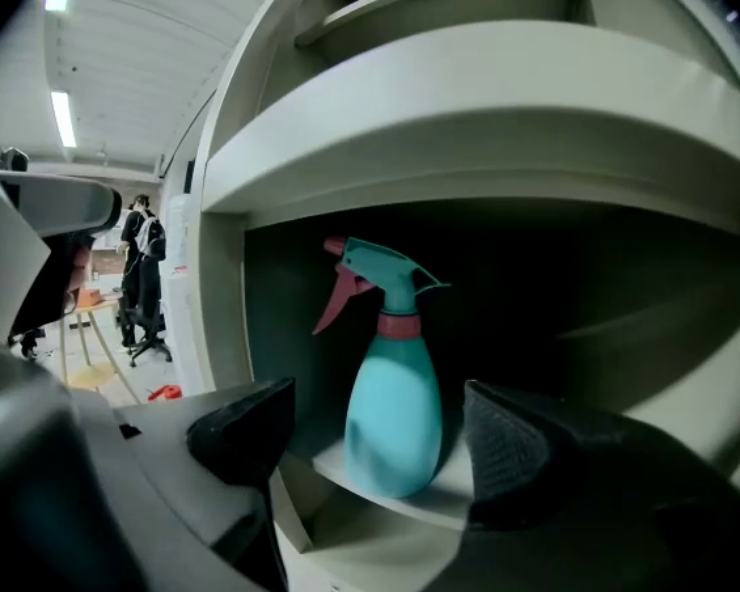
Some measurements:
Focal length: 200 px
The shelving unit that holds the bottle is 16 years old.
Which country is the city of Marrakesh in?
Marrakesh is in Morocco.

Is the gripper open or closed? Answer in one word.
Open

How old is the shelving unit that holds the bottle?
16 years old

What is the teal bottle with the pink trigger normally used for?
Spraying liquid

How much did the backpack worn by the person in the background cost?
Can't tell from the photo

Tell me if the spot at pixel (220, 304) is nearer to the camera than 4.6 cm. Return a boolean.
False

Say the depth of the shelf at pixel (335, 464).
About 15.8 cm.

